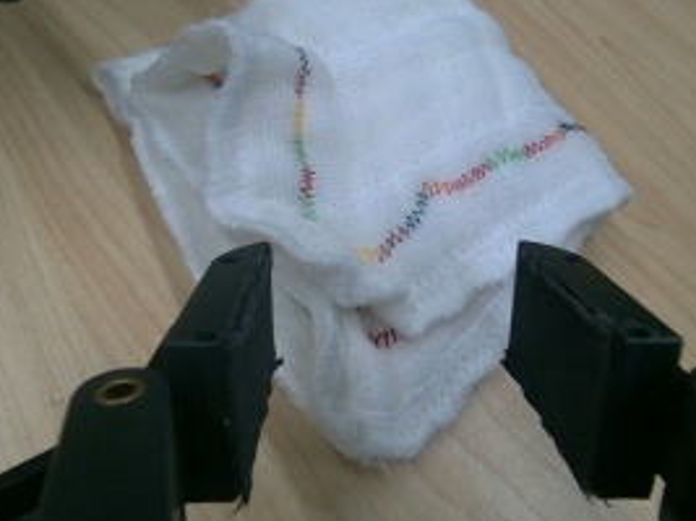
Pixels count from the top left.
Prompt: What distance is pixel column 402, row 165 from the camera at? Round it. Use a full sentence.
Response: Relative to the camera, pixel column 402, row 165 sits at a depth of 17 cm.

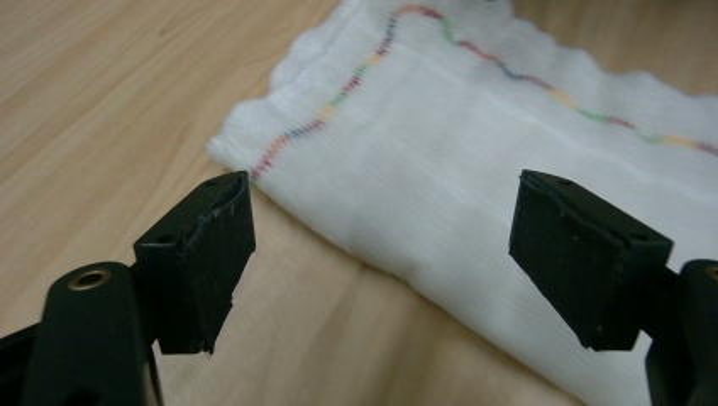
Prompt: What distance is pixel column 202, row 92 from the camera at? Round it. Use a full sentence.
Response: Relative to the camera, pixel column 202, row 92 sits at a depth of 19 cm.

